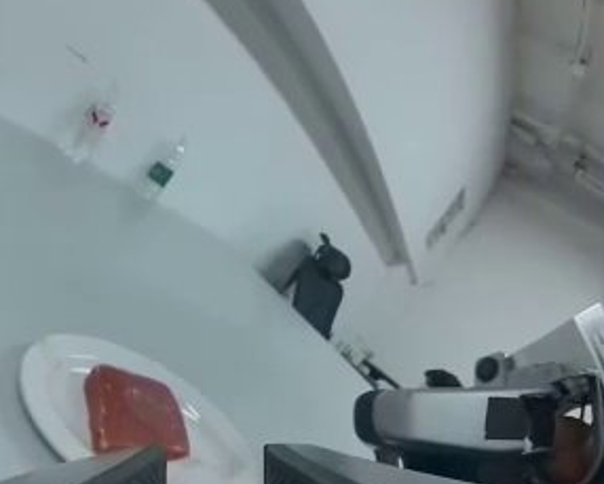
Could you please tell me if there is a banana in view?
No, there is no banana in view.
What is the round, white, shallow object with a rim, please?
A plate.
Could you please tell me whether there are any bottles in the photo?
Yes, there are clear bottles in the photo.
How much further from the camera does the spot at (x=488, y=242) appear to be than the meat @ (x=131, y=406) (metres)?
3.12 metres
